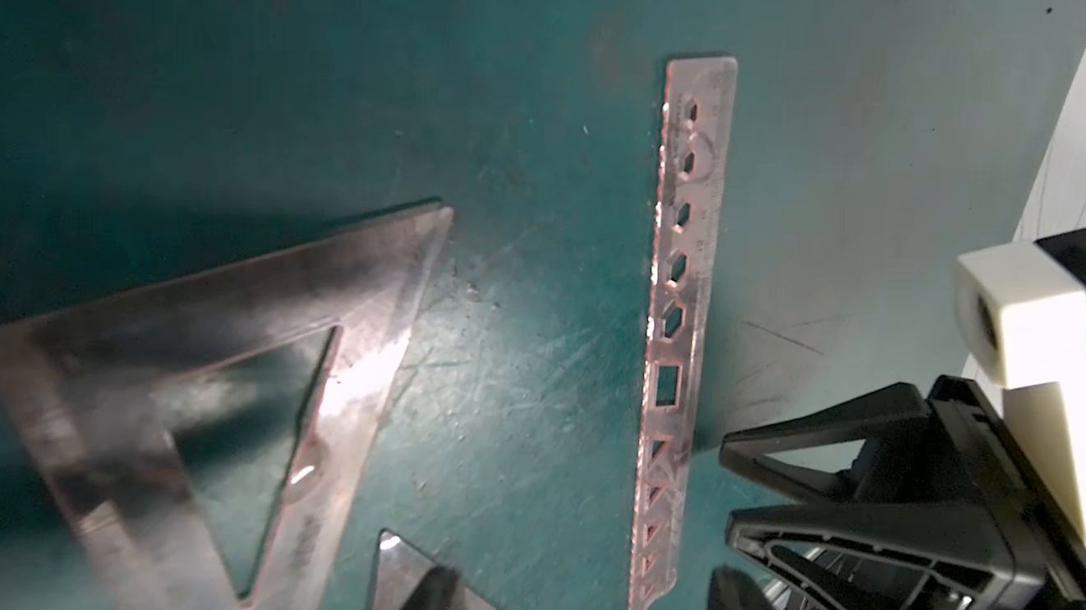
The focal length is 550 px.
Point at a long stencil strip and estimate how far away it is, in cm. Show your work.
Pixel: (681, 342)
Opposite edges: (653, 605), (702, 57)
Span in the image = √((702 - 653)² + (605 - 57)²) = 550 px
True span ≈ 20.5 cm
Distance = focal length · true span / span in the image = 550 · 20.5 / 550 = 20.5 cm
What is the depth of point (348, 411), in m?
0.111
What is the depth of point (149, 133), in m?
0.077
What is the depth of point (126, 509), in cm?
9.0
